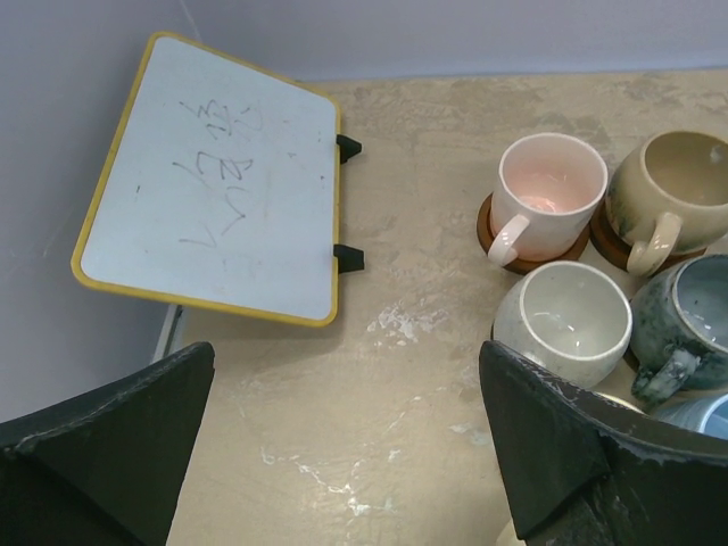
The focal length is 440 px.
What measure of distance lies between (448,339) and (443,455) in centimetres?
10.2

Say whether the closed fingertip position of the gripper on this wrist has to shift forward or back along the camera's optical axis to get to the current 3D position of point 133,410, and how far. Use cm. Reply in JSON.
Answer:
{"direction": "back", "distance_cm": 5.2}

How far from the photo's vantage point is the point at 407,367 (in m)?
0.402

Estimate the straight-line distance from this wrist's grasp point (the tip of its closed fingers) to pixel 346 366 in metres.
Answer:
0.267

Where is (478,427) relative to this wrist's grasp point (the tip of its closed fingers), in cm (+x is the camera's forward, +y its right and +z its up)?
(22.4, 10.0, -10.2)

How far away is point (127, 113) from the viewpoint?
1.275ft

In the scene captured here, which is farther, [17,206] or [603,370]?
[17,206]

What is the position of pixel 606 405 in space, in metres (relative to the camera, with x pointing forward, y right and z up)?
(0.090, 0.048, -0.026)

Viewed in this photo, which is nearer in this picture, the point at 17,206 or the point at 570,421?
the point at 570,421

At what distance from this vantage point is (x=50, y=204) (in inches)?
14.13

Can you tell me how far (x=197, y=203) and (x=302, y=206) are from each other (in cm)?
10.0

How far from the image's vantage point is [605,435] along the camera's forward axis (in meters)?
0.072

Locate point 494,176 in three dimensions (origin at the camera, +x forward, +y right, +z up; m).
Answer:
(0.492, 0.139, 0.111)

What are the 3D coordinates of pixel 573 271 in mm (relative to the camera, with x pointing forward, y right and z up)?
(334, 155, 4)

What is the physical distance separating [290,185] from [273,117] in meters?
0.089

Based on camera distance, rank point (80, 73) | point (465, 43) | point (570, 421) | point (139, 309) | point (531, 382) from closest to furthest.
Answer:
point (570, 421) → point (531, 382) → point (80, 73) → point (139, 309) → point (465, 43)

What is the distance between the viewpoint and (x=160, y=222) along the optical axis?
362mm

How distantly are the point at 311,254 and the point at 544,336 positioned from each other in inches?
8.87

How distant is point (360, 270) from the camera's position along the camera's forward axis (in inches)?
17.88

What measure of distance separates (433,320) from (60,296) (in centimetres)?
32.7

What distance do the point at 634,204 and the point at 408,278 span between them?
0.683 ft

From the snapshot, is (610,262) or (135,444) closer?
(135,444)

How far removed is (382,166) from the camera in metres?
0.516

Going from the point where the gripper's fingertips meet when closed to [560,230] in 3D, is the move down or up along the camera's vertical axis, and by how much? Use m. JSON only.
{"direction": "up", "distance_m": 0.064}

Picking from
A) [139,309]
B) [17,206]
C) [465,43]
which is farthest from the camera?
[465,43]

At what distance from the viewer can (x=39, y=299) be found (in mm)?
350

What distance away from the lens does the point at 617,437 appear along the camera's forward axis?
70 mm
